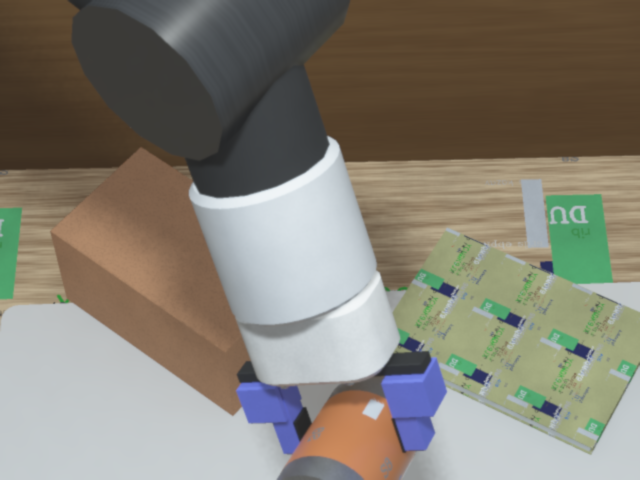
Is the spot at (631,169) less than 1 m away from where the picture was taken?
Answer:
no
Is the bottle located at (350,439) less than 0.6 m away from where the picture was taken?
Answer:
no
Is the spot at (127,308) less than 3 m away from where the picture was taken?
Answer:
yes
Is the spot at (158,334) less than 2 m away from where the picture was taken?
Answer:
yes
Is the spot at (460,283) less than 2 m away from where the picture was taken?
Answer:
yes
Is the spot at (98,366) less than 3 m away from where the picture was taken?
Answer:
yes
what depth is the box located at (153,276) at
Tell me briefly.
Answer:
Around 1.21 m.
Give the depth of the spot at (515,63) relative to the camera. Answer in a sentence.
Answer:
That's 1.56 m.
